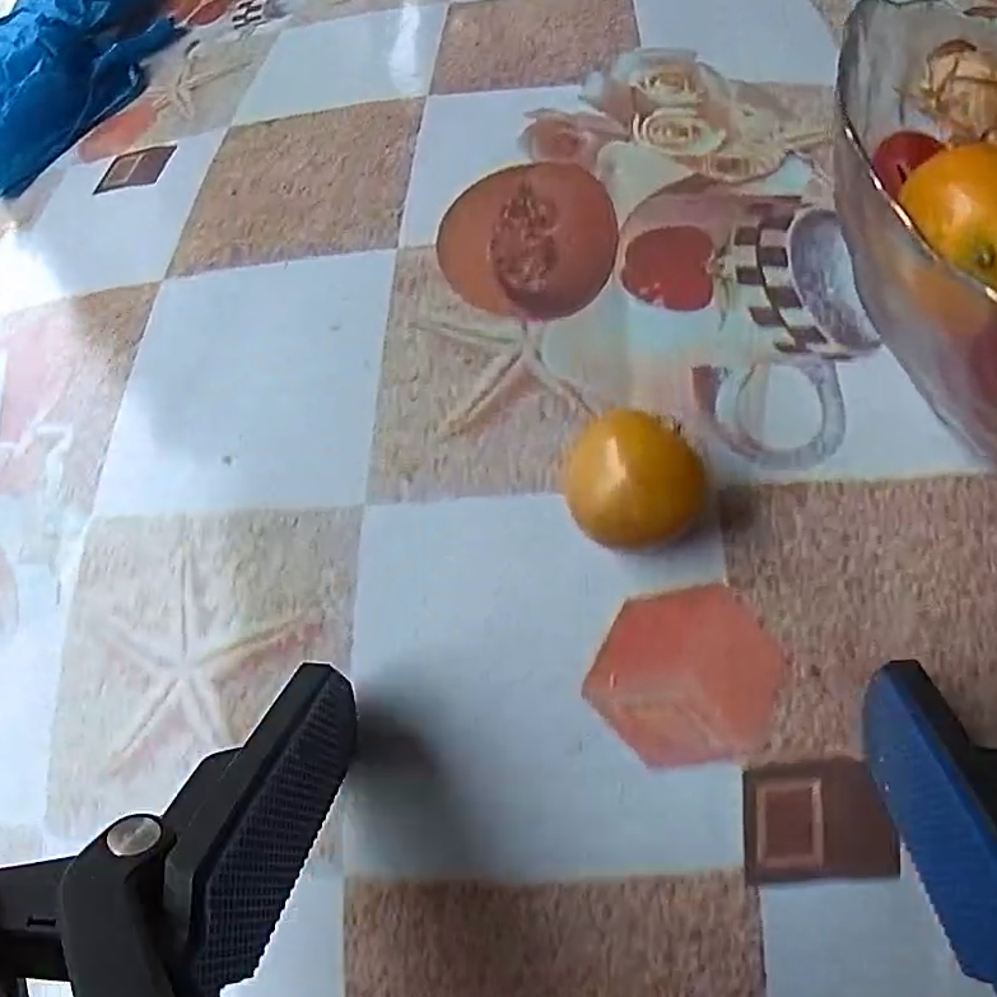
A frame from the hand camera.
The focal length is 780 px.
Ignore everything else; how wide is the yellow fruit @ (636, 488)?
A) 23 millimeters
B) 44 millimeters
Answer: A) 23 millimeters
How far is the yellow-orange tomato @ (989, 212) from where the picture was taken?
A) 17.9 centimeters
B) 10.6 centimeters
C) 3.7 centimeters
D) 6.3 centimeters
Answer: B) 10.6 centimeters
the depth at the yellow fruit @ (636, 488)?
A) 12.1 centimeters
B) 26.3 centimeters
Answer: A) 12.1 centimeters
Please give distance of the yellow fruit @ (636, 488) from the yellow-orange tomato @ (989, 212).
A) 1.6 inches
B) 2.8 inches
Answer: B) 2.8 inches
